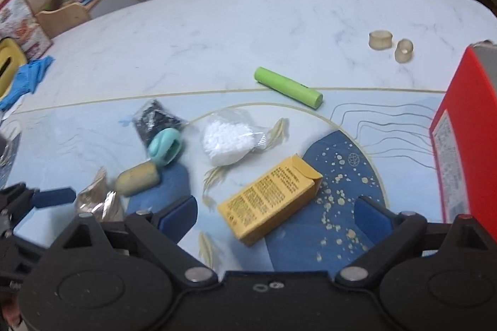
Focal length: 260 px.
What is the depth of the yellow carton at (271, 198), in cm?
19.2
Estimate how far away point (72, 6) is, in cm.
51.1
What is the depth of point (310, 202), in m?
0.215
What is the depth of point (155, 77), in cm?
33.7
